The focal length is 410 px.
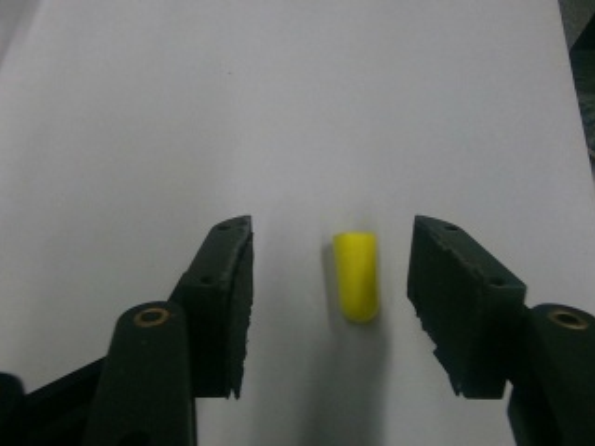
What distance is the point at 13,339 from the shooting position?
11.2 cm

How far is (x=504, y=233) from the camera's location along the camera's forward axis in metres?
0.13

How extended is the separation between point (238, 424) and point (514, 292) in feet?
0.26

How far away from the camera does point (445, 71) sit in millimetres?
151

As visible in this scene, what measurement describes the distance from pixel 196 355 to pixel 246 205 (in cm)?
6.5

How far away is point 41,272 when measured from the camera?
0.387ft

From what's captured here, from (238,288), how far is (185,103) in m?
0.09

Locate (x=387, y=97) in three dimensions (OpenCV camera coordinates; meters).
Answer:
(0.033, -0.046, 0.146)

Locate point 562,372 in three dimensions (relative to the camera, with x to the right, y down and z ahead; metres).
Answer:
(0.036, 0.020, 0.054)

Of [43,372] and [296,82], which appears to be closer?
[43,372]

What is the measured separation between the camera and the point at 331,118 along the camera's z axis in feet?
0.47

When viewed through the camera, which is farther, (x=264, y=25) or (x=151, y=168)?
(x=264, y=25)

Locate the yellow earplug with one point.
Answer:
(356, 275)

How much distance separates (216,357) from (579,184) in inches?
5.40

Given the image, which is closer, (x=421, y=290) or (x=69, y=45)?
(x=421, y=290)

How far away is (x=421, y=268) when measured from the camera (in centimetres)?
9.2

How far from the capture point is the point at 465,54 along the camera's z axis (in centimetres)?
15.5

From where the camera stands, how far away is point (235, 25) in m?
0.15
